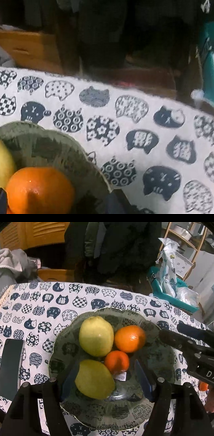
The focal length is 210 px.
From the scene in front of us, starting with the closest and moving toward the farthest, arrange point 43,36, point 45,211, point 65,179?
point 45,211 < point 65,179 < point 43,36

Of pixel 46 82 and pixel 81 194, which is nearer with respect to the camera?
pixel 81 194

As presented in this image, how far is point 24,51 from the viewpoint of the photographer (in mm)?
763

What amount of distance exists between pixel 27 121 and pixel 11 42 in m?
0.625

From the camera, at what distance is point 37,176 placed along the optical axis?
0.161m

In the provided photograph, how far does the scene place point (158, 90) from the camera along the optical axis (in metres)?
0.612

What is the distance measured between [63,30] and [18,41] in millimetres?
207

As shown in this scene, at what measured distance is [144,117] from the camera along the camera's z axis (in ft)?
0.842

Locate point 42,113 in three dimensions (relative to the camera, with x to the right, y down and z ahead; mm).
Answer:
(-87, 8, 270)

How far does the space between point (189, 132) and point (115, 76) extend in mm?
511

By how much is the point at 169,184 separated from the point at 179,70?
0.488m

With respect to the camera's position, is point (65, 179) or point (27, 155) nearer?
point (65, 179)

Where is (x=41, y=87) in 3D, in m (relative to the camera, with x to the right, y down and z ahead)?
(-0.092, -0.030, 0.286)

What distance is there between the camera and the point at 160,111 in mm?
259

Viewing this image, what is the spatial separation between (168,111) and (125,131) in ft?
0.200

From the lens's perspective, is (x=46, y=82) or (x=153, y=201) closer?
(x=153, y=201)

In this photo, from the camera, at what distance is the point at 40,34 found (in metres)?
0.677

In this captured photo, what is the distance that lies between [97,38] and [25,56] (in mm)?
451

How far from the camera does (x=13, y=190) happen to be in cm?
15.7

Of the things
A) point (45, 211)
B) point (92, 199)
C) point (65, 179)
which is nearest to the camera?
point (45, 211)

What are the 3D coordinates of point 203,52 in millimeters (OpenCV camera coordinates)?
(221, -128, 419)

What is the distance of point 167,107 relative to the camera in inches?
10.28

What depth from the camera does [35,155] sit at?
9.19 inches
